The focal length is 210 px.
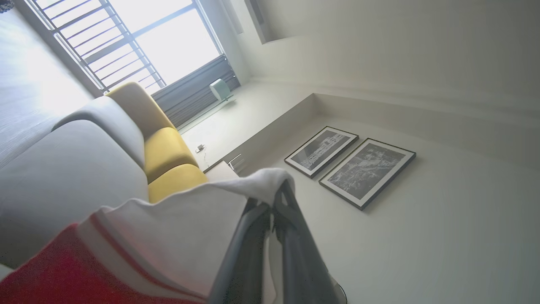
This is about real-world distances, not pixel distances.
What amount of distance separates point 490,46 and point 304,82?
1832 mm

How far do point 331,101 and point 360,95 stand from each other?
1.199 ft

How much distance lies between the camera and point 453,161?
4.389 ft

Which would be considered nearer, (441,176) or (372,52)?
(441,176)

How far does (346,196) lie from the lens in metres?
1.442

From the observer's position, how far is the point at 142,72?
325.9cm

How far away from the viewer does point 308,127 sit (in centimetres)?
236.4

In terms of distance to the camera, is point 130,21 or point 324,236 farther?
point 130,21

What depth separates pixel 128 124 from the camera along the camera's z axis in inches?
77.19

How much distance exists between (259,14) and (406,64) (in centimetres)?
192.0

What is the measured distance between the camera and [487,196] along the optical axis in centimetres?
109.0

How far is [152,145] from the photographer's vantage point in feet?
7.097

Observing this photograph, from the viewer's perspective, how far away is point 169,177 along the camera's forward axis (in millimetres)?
1521

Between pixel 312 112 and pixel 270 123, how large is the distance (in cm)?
56.6

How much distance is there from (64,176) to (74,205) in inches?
5.18

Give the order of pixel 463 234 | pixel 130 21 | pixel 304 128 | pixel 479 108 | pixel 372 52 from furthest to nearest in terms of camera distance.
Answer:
pixel 130 21, pixel 304 128, pixel 372 52, pixel 479 108, pixel 463 234

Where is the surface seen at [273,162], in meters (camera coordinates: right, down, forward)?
(0.031, 0.013, 2.110)

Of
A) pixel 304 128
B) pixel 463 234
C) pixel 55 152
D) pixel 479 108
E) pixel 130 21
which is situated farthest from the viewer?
pixel 130 21

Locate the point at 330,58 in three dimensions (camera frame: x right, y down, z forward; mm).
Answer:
(598, -1029, 2046)

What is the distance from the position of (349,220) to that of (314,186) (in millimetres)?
407

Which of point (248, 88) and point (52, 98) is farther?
point (248, 88)

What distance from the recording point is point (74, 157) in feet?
2.606

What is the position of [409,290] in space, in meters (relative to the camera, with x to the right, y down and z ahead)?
(0.649, 0.603, 0.936)
